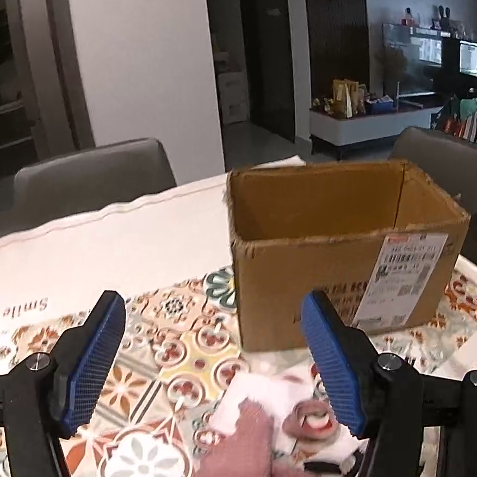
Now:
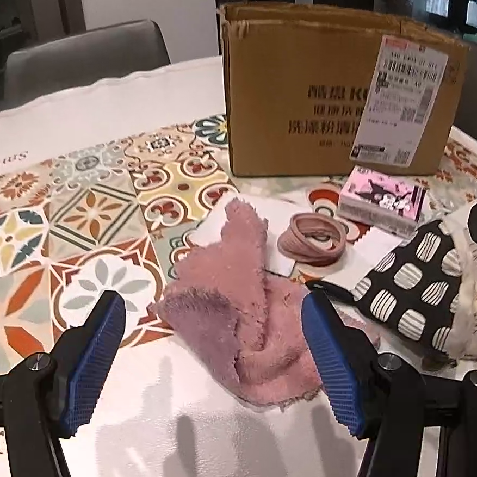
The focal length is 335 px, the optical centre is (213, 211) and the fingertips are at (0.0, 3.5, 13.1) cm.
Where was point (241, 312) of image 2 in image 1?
out of view
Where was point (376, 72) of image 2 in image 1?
[377, 267]
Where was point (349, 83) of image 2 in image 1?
[350, 280]
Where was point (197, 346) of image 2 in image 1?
out of view
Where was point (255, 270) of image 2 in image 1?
[262, 466]
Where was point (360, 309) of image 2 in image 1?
out of view
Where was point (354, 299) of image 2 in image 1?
[341, 472]
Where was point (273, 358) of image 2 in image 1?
out of view
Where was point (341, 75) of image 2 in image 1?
[343, 275]
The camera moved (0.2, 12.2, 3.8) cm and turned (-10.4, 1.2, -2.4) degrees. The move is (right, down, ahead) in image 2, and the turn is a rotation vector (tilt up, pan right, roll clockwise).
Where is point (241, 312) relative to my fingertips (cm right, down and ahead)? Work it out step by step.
Same point in image 1: out of view, so can't triangulate
Depth ≈ 17.8 cm
Right of the camera = (x - centre x) · depth / focal length = (241 - 213) · 17.8 / 335 = 1.5 cm
Down from the camera = (y - centre y) · depth / focal length = (312 - 211) · 17.8 / 335 = 5.4 cm
From the fingertips = (right, down, depth) - fingertips = (1.5, 5.4, 17.8) - (0.0, 3.5, 13.1) = (1.5, 1.9, 4.7) cm
If I closed now, would that point be between the fingertips? no
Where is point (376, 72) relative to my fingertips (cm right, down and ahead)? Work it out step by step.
Same point in image 1: (377, 267)
Lens distortion: too large to triangulate
Depth ≈ 24.0 cm
Right of the camera ≈ 13.7 cm
Down from the camera ≈ -11.7 cm
From the fingertips = (right, down, depth) - fingertips = (13.7, -11.7, 24.0) - (0.0, 3.5, 13.1) = (13.7, -15.2, 10.9) cm
If I closed now, would that point be between the fingertips? no
